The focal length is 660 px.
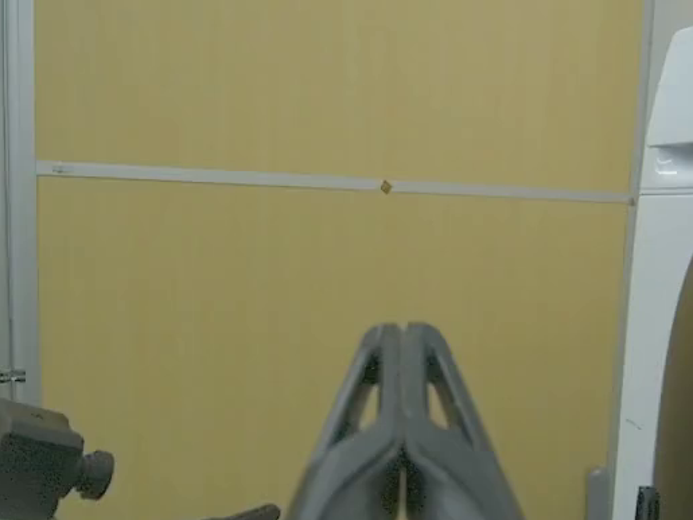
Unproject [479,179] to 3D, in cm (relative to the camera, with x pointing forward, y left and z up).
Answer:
(109.5, -22.0, 13.1)

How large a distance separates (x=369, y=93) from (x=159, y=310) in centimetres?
44.6

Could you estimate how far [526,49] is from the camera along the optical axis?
1105 millimetres

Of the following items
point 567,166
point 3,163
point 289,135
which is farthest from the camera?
point 567,166

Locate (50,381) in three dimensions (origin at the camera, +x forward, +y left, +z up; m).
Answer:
(0.913, 0.401, -0.167)

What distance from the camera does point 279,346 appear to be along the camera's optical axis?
1013 millimetres

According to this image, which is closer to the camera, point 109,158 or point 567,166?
point 109,158

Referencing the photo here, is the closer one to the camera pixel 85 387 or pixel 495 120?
pixel 85 387

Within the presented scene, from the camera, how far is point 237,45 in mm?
957

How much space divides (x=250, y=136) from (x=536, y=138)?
19.03 inches

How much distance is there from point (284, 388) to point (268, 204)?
0.282 metres

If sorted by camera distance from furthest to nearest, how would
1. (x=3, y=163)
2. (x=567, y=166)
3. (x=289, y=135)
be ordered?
(x=567, y=166) → (x=289, y=135) → (x=3, y=163)

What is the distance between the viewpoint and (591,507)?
1.240m

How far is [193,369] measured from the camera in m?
0.974

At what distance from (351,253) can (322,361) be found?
6.89 inches

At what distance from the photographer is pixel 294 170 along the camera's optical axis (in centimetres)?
99.5

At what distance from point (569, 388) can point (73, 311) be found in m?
0.851

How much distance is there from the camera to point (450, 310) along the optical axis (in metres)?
1.102

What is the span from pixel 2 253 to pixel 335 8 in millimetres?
572

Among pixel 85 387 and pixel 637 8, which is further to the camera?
pixel 637 8

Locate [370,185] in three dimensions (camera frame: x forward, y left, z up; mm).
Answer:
(1036, -38, 113)

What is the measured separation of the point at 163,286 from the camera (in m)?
0.952

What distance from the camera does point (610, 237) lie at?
47.14 inches
